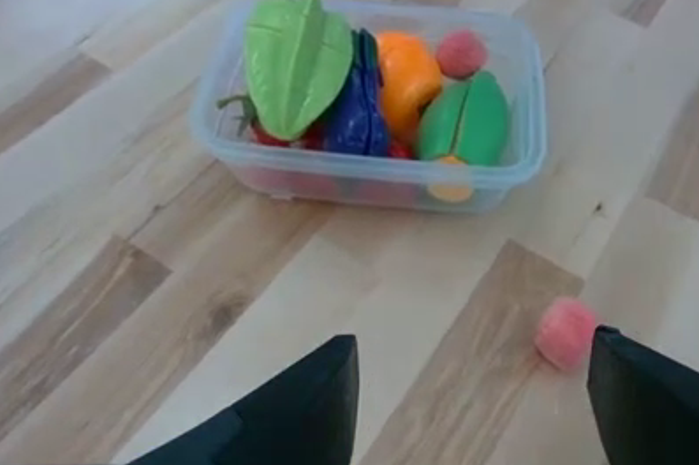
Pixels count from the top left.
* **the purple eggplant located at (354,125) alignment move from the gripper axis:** Left: 4.0 centimetres / up: 2.2 centimetres.
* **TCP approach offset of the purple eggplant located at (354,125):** 17.7 centimetres.
